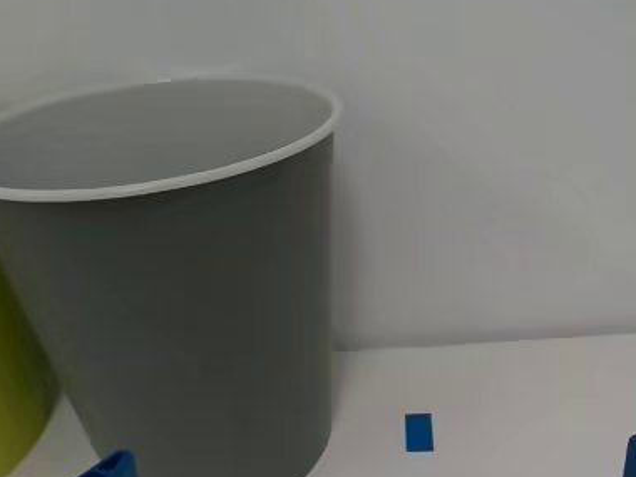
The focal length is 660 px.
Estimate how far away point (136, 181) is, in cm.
45.2
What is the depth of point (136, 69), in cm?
44.4
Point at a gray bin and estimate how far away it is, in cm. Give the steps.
Position in the image: (193, 355)
Edges: (20, 300), (330, 300)
Span in the image = 330 - 20 = 310 px
Physical span ~ 16.7 cm
Depth = focal length * physical span / span in the image = 660 * 16.7 / 310 = 35.6 cm
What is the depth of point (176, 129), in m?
0.45
